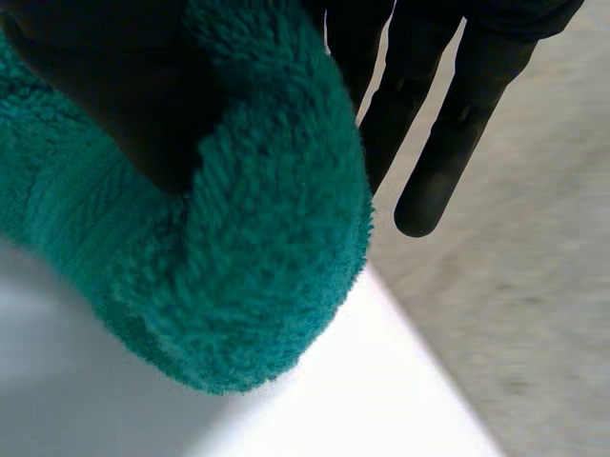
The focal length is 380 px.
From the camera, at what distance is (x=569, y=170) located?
54.5 cm

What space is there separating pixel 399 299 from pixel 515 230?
207 mm

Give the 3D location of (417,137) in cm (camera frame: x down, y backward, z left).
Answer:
(-15.8, -67.3, -20.9)

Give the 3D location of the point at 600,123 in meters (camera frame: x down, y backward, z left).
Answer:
(-0.148, -0.538, -0.433)

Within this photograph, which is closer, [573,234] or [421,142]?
[573,234]

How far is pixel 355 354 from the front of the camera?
0.340 metres

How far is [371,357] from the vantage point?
1.193ft

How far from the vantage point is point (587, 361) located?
489 millimetres

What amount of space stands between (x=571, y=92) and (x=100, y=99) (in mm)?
693

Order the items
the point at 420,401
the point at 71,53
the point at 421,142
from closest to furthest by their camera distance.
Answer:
1. the point at 71,53
2. the point at 420,401
3. the point at 421,142

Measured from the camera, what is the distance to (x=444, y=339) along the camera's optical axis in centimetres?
58.1

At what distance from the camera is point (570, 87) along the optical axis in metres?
0.567

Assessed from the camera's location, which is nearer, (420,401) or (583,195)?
(420,401)

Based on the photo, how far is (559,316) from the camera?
51.4 centimetres

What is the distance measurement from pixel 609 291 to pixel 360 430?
439 millimetres

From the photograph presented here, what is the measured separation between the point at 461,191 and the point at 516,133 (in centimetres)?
12.2

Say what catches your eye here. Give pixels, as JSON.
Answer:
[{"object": "green towel", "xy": [249, 248]}]

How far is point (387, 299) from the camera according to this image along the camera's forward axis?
59.7 centimetres
